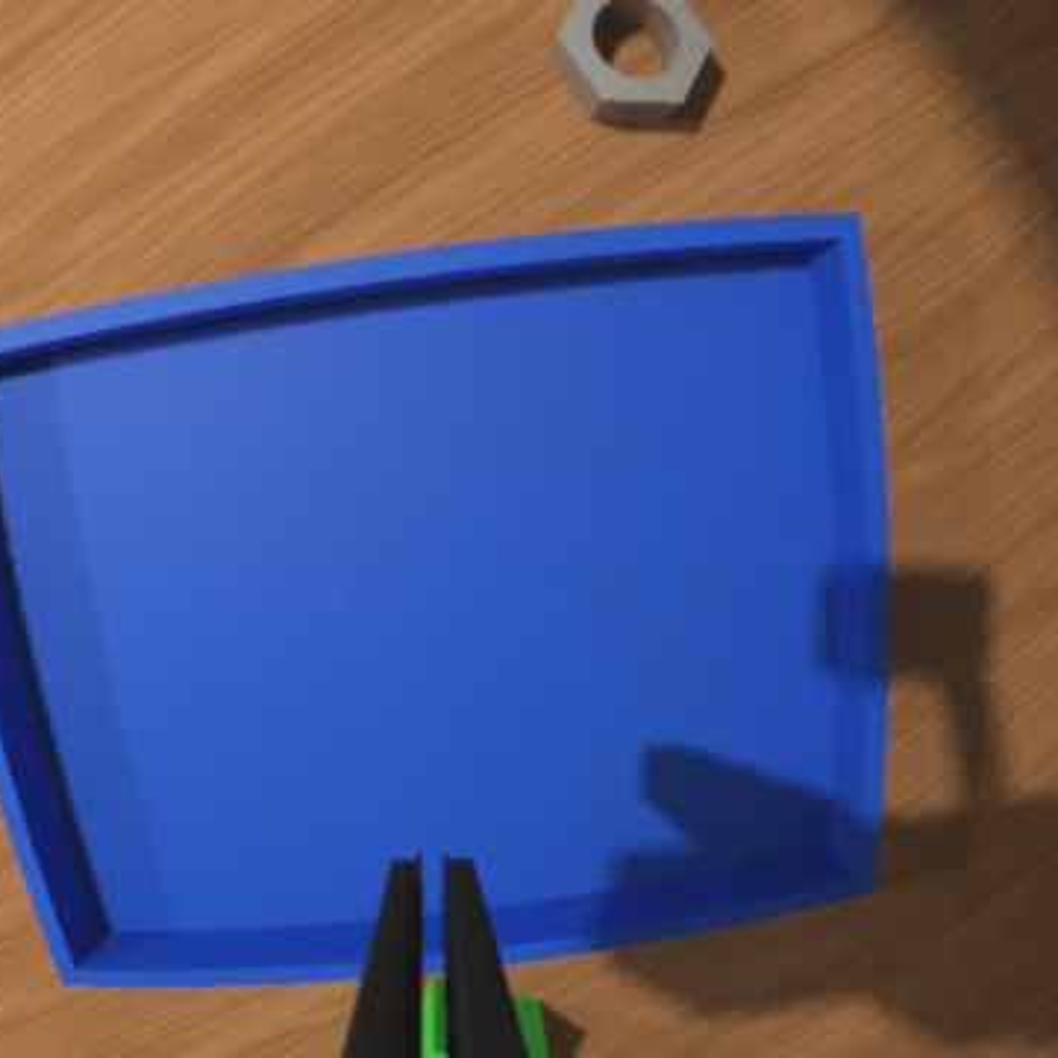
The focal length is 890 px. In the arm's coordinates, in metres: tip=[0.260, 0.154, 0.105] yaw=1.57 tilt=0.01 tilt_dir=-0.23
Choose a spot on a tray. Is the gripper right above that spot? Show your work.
Tray: pixel (427, 595)
Where the gripper would land: (428, 626)
Offset right in the image ~ 0.000 m
Offset up in the image ~ 0.009 m
Image right, in the arm's axes = (cos(yaw), sin(yaw)) = (cos(1.57), sin(1.57)) = (0.001, 1.000)
Image up, in the arm's axes = (-sin(yaw), cos(yaw)) = (-1.000, 0.001)
Move = offset right * image right + offset up * image up = 0.000 * (0.001, 1.000) + 0.009 * (-1.000, 0.001) = (-0.009, 0.000) m
New position = tip + move = (0.260, 0.154) + (-0.009, 0.000) = (0.251, 0.154) m
Distance to move = sqrt((-0.009)**2 + 0.000**2) = 0.009 m
Lined up (within 0.02 m)? 0.009 < 0.02, so yes
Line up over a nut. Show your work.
Nut: pixel (612, 89)
Where the gripper would land: (428, 626)
Offset right in the image ~ 0.053 m
Offset up in the image ~ 0.149 m
Image right, in the arm's axes = (cos(yaw), sin(yaw)) = (cos(1.57), sin(1.57)) = (0.001, 1.000)
Image up, in the arm's axes = (-sin(yaw), cos(yaw)) = (-1.000, 0.001)
Move = offset right * image right + offset up * image up = 0.053 * (0.001, 1.000) + 0.149 * (-1.000, 0.001) = (-0.149, 0.053) m
New position = tip + move = (0.260, 0.154) + (-0.149, 0.053) = (0.111, 0.207) m
Distance to move = sqrt((-0.149)**2 + 0.053**2) = 0.158 m
Lined up already (within 0.02 m)? 0.158 >= 0.02, so no
